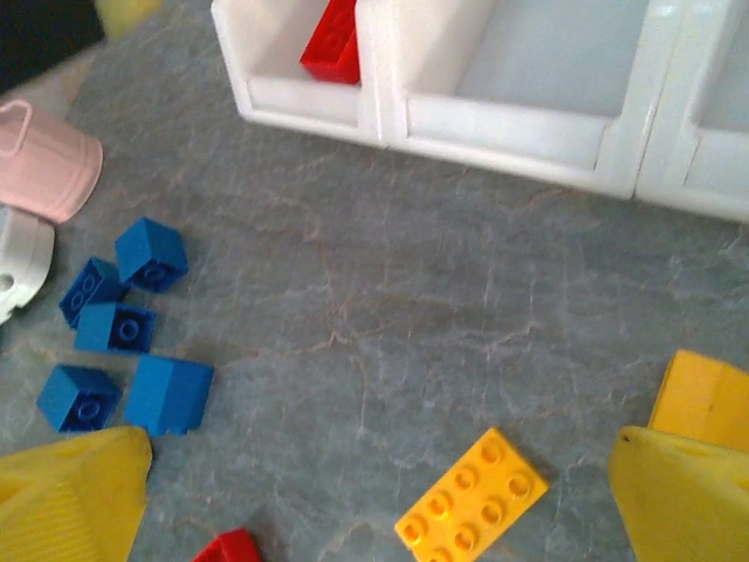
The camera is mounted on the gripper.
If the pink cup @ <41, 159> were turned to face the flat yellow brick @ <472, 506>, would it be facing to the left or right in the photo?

right

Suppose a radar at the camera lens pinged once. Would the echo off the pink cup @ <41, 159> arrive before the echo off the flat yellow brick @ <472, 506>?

no

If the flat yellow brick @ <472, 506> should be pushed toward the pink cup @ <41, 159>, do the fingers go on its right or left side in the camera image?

right

